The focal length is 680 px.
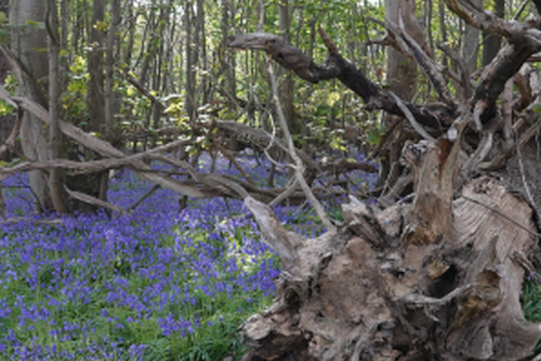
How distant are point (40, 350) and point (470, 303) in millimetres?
2757

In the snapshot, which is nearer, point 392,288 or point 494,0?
point 392,288

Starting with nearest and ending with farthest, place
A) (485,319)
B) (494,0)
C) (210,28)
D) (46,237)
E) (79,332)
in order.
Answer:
1. (485,319)
2. (79,332)
3. (46,237)
4. (494,0)
5. (210,28)

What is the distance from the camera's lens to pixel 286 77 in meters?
11.2

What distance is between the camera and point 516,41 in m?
5.31

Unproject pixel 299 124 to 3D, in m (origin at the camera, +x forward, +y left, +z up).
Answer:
(13.17, -0.59, 1.08)

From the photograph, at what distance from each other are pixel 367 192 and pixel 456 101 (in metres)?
1.76

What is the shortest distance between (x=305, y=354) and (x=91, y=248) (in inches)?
143

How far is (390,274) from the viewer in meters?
4.33

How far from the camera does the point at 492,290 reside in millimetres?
4029

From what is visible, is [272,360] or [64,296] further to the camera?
[64,296]

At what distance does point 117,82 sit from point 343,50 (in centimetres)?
1383

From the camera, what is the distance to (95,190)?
9.44 metres

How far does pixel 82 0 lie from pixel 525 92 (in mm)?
11727

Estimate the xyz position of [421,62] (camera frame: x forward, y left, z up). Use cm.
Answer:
(688, -157, 122)

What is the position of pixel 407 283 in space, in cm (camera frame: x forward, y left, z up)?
(429, -87, -66)

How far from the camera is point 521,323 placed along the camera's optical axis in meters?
4.38

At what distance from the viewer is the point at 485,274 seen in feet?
13.4

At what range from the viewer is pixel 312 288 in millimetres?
4395

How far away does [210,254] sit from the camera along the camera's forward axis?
6.99m

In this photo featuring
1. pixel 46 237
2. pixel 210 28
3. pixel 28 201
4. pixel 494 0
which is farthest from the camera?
pixel 210 28

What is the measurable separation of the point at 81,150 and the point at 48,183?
1.09 m

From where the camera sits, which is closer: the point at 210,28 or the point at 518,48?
the point at 518,48
